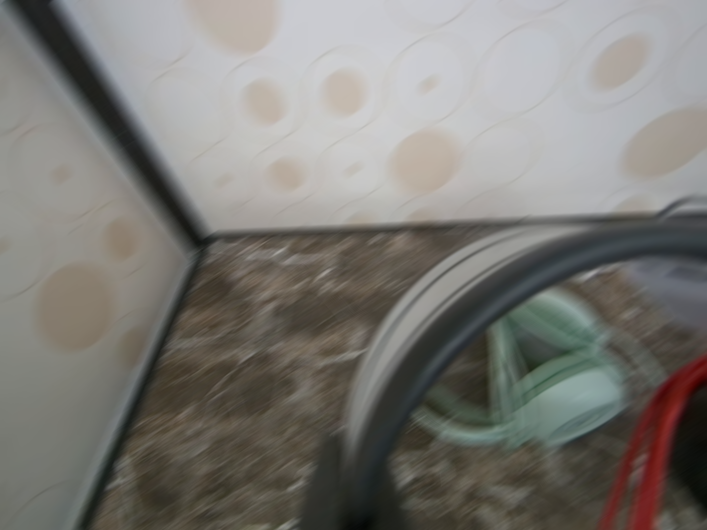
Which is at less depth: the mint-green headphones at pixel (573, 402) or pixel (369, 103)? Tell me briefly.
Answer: It looks like the mint-green headphones at pixel (573, 402) is nearer.
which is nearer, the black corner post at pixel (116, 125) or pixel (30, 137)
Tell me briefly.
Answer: Pixel (30, 137) is nearer the lens.
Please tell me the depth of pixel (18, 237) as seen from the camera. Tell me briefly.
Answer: I'd say 353 mm.
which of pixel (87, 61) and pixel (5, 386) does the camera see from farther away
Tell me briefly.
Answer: That would be pixel (87, 61).
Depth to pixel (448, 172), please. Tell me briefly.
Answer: Somewhere near 515 mm.
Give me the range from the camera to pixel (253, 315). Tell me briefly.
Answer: 492 mm from the camera.
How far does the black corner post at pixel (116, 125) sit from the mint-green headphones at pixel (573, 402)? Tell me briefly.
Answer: Straight line: 622 mm.
